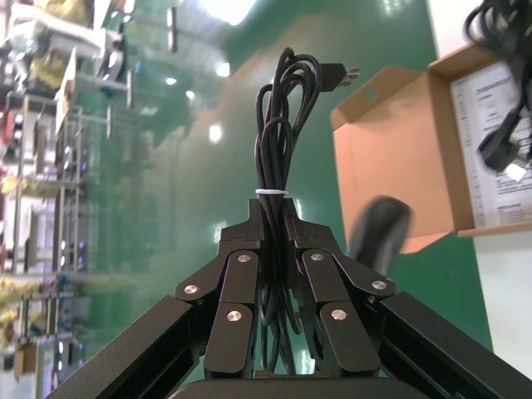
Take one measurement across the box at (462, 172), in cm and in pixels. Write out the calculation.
Actual size ≈ 23.2 cm
Edges: (444, 58), (473, 235)
Apparent size = sqrt((473 - 444)^2 + (235 - 58)^2) = 179 px
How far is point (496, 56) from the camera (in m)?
0.43
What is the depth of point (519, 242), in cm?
43.4
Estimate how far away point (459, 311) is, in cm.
48.7
